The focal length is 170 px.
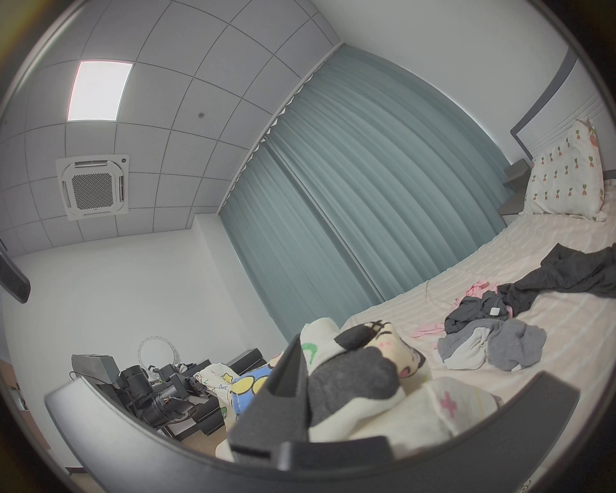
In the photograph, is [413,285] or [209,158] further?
[209,158]

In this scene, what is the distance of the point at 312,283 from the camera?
1.95 metres

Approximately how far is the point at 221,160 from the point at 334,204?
172.4cm

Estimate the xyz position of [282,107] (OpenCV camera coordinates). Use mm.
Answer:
(-334, -1831, 1779)

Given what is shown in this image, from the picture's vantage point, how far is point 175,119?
117.6 centimetres

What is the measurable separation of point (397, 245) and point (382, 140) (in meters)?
0.97

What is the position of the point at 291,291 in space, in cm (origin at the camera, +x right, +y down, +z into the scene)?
(-20.6, 59.2, 213.9)

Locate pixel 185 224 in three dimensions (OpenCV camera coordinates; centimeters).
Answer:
(-223.1, -41.2, 259.8)

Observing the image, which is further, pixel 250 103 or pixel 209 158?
pixel 209 158

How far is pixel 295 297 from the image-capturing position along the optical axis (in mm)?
2116

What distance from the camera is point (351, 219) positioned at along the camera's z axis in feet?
5.20

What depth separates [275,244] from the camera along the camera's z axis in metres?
2.18

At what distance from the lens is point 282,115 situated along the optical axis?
6.041 feet

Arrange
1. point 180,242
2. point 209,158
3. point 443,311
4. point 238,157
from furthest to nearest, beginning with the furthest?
point 180,242, point 238,157, point 209,158, point 443,311

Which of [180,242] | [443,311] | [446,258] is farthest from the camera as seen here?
[180,242]

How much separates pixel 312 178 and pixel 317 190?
16.0cm

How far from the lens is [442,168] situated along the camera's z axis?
1062 mm

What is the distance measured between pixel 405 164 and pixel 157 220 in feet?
11.16

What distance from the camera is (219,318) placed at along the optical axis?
2235 millimetres

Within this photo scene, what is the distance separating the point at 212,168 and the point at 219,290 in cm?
182.7

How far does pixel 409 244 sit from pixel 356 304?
31.83 inches

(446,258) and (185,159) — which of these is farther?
(185,159)

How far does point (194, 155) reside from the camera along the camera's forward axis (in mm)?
1693
